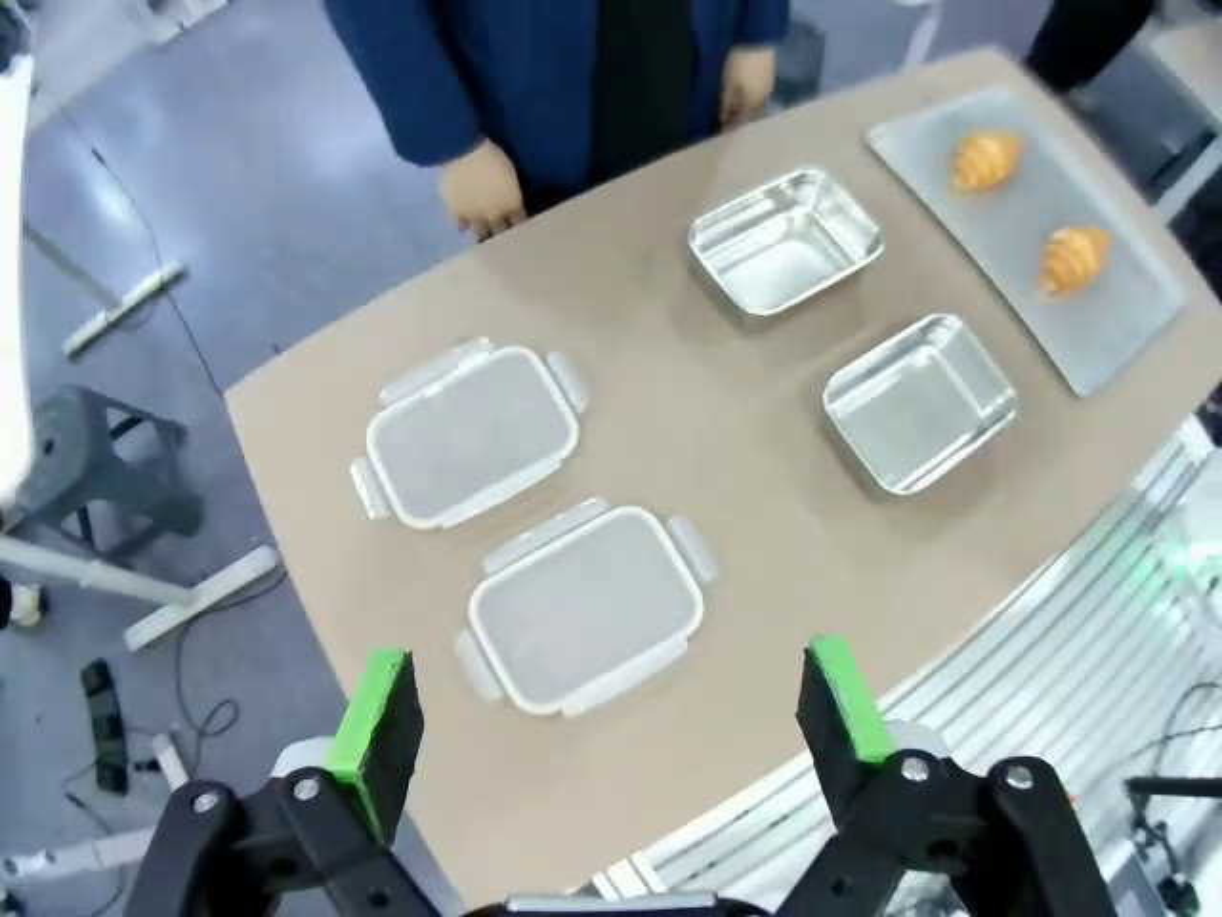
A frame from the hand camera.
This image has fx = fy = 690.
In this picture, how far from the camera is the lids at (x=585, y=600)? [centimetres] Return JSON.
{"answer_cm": 59.8}
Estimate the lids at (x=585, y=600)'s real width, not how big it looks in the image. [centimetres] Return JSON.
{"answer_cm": 16.0}
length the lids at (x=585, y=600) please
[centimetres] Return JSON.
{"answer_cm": 23.6}
